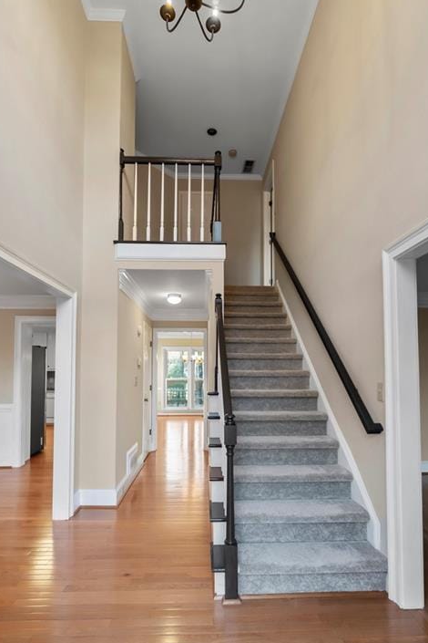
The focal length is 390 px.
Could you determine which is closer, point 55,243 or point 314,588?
point 314,588

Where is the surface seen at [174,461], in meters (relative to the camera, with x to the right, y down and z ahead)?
(-0.60, 2.09, 5.95)

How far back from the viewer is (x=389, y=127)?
2.42 m

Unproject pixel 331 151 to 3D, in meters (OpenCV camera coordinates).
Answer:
(1.05, -1.51, 3.50)

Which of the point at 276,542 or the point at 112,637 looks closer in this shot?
the point at 112,637

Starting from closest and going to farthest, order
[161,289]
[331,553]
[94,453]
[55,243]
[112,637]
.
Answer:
[112,637], [331,553], [55,243], [94,453], [161,289]

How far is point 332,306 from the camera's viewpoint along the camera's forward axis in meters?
3.46

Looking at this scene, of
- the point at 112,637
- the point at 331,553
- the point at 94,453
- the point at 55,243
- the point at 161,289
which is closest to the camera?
the point at 112,637

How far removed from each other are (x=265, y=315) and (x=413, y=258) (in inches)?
113

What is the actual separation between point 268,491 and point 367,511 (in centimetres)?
69

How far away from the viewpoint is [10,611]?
2284 mm

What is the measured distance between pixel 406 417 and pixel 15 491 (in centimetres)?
434

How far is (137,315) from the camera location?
5429 mm

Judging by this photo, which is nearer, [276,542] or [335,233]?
[276,542]

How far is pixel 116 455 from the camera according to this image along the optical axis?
3977 mm

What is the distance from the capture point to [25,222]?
8.86 ft

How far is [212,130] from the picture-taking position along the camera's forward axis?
255 inches

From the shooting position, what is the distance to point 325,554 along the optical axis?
100 inches

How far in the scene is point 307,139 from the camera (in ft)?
14.3

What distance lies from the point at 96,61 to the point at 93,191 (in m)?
1.41

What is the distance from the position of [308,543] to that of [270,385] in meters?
1.58

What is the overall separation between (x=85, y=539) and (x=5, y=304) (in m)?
3.84

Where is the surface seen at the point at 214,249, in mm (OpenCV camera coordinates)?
(3, -765, 4166)
